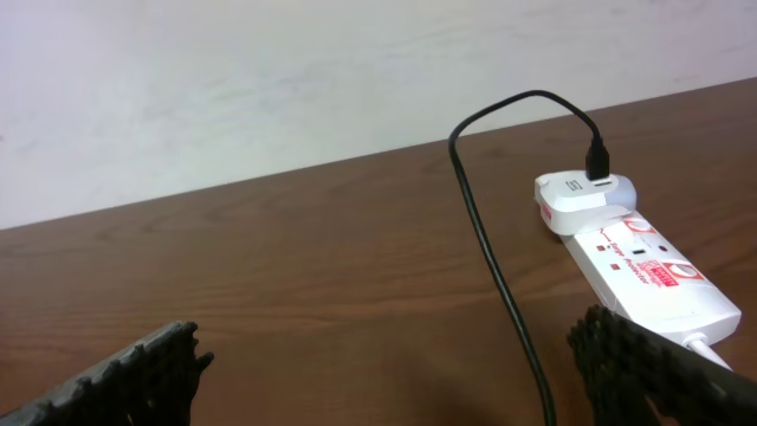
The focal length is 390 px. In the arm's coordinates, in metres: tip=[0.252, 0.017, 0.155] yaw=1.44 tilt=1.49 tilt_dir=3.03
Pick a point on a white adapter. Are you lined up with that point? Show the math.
White adapter: at (581, 198)
Going straight down, the gripper lands: below the image
Offset right in the image ≈ 0.143 m
Offset up in the image ≈ 0.205 m
Image right, in the arm's axes = (cos(yaw), sin(yaw)) = (cos(1.44), sin(1.44)) = (0.130, 0.991)
Image up, in the arm's axes = (-sin(yaw), cos(yaw)) = (-0.991, 0.130)
Move = offset right × image right + offset up × image up = 0.143 × (0.130, 0.991) + 0.205 × (-0.991, 0.130) = (-0.185, 0.168) m
New position = tip + move = (0.252, 0.017) + (-0.185, 0.168) = (0.067, 0.185) m
Length of the move = √((-0.185)² + 0.168²) = 0.250 m
Lined up (within 0.02 m)? 0.250 ≥ 0.02, so no
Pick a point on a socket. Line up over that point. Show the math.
Socket: at (651, 266)
Going straight down, the gripper lands: below the image
Offset right in the image ≈ 0.169 m
Offset up in the image ≈ 0.151 m
Image right, in the arm's axes = (cos(yaw), sin(yaw)) = (cos(1.44), sin(1.44)) = (0.130, 0.991)
Image up, in the arm's axes = (-sin(yaw), cos(yaw)) = (-0.991, 0.130)
Move = offset right × image right + offset up × image up = 0.169 × (0.130, 0.991) + 0.151 × (-0.991, 0.130) = (-0.128, 0.187) m
New position = tip + move = (0.252, 0.017) + (-0.128, 0.187) = (0.124, 0.204) m
Length of the move = √((-0.128)² + 0.187²) = 0.227 m
Lined up to begin with (within 0.02 m)? 0.227 ≥ 0.02, so no
